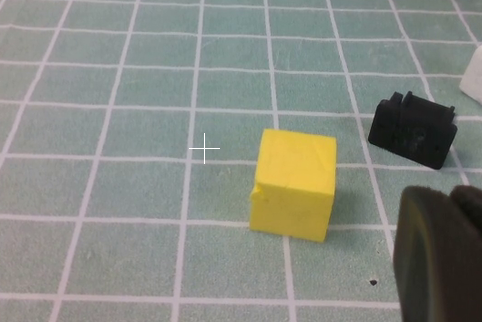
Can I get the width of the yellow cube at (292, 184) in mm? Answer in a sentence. Measured across, the yellow cube at (292, 184) comes to 35 millimeters.
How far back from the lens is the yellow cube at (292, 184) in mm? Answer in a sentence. The photo places the yellow cube at (292, 184) at a depth of 237 millimeters.
